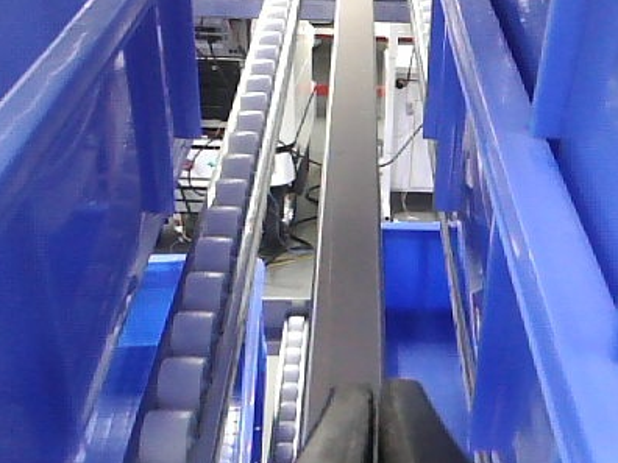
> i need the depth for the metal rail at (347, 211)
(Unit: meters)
0.514 m
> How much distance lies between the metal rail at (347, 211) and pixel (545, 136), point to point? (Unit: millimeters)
287 mm
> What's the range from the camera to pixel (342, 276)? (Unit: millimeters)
446 mm
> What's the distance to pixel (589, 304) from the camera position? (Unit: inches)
6.4 in
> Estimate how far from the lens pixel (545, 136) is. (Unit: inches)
9.1 in
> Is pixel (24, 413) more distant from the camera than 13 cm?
yes
